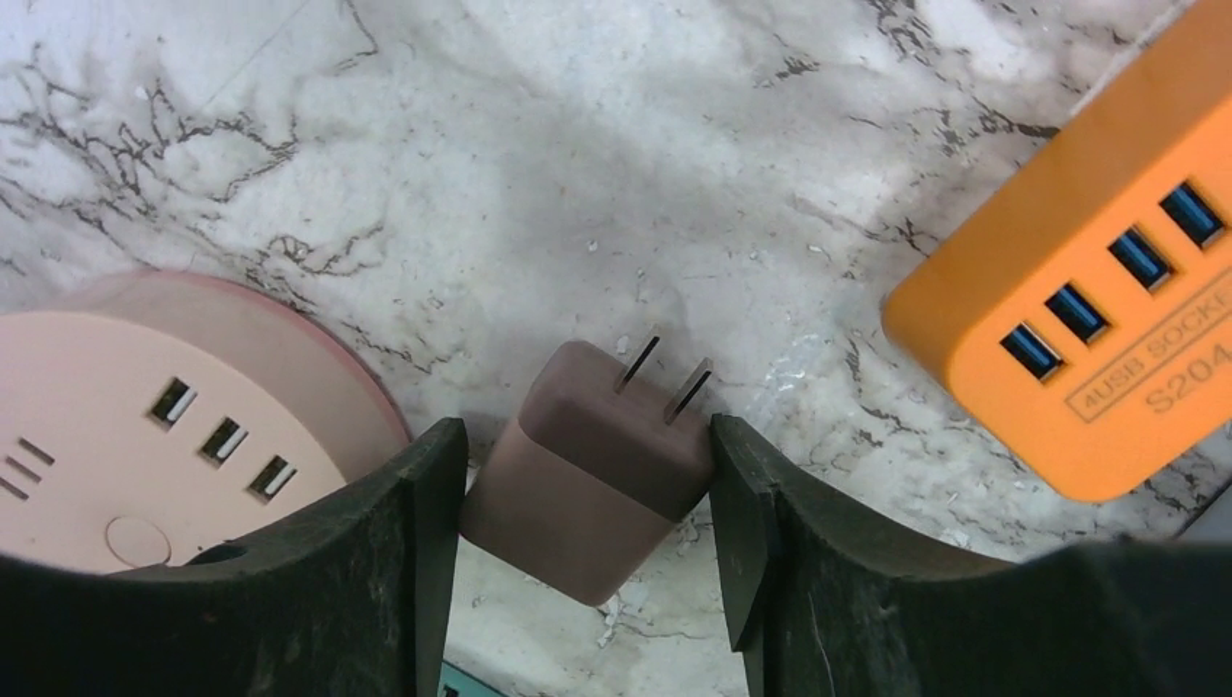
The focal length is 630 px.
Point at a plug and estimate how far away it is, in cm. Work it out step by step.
Pixel: (592, 479)
Opposite edges: (537, 576), (649, 383)
Span in the image = √((649 − 537)² + (576 − 383)²) = 223 px
True span ≈ 4.9 cm
Depth = focal length × true span / span in the image = 630 × 4.9 / 223 = 13.8 cm
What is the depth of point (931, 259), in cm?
13.2
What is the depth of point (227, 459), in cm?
12.7
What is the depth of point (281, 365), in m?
0.13
